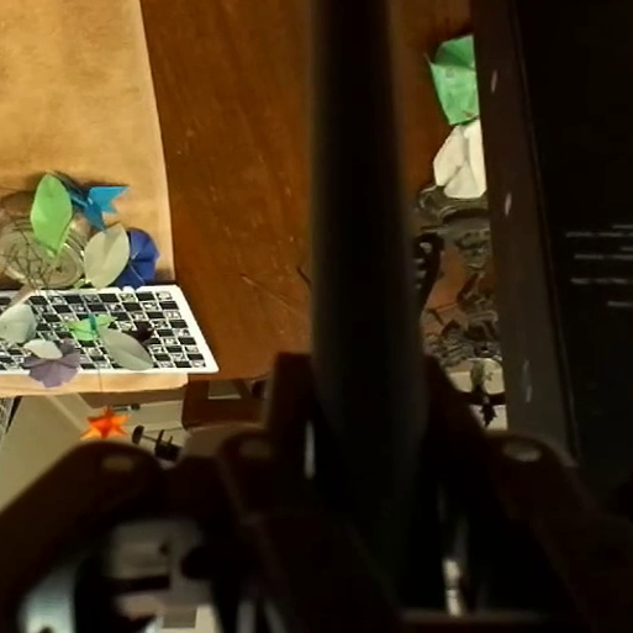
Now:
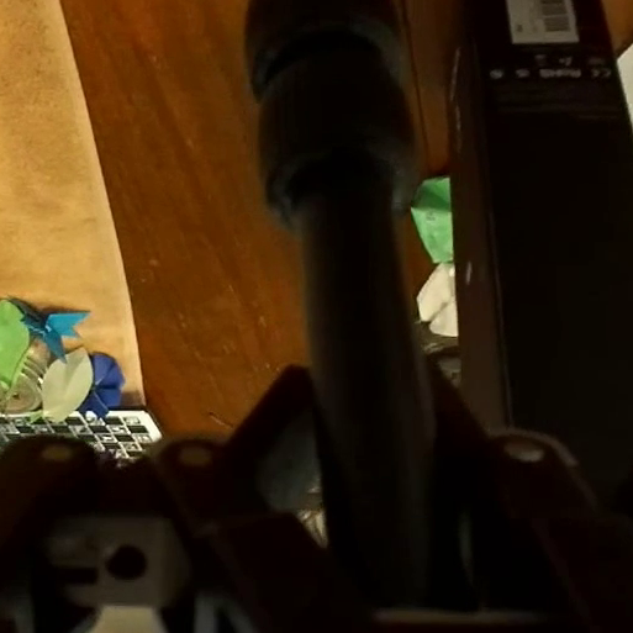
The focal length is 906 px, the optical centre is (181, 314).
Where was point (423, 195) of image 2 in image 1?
[442, 55]
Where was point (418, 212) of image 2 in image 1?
[438, 69]
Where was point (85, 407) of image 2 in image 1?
[122, 281]
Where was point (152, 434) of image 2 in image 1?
[182, 311]
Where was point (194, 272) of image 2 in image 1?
[227, 142]
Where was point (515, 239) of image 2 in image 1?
[537, 35]
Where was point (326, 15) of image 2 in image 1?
out of view
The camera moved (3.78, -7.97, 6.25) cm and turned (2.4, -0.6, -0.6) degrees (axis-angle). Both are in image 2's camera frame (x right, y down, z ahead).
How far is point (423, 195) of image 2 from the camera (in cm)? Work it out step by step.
In image 1: (442, 55)
Lens distortion: small
Without the rotation = (442, 55) rotated by (-2.4, 0.6, 0.6) degrees = (452, 98)
Shift in y = 98 - 195 = -97 px
Pixels from centre = 98 - 314 = -216 px
Depth = (focal length · move down - pixels from centre · move ahead) / shift = (906 · (-7.97) - (-216) · 6.25) / (-97) = (-7220.82 - (-1350)) / (-97) = -5870.82 / (-97) = 60.5 cm
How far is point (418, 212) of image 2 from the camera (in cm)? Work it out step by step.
In image 1: (438, 69)
Lens distortion: small
Without the rotation = (438, 69) rotated by (-2.4, 0.6, 0.6) degrees = (448, 111)
Shift in y = 111 - 212 = -101 px
Pixels from centre = 111 - 314 = -203 px
Depth = (focal length · move down - pixels from centre · move ahead) / shift = (906 · (-7.97) - (-203) · 6.25) / (-101) = (-7220.82 - (-1268.75)) / (-101) = -5952.07 / (-101) = 58.9 cm
